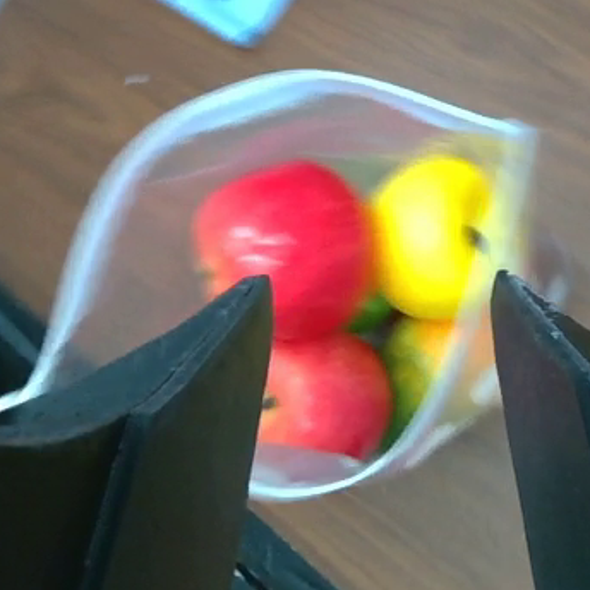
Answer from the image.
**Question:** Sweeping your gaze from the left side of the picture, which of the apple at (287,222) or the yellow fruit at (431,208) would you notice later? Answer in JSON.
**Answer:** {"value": "the yellow fruit"}

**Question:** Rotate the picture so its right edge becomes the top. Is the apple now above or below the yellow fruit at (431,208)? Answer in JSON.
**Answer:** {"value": "below"}

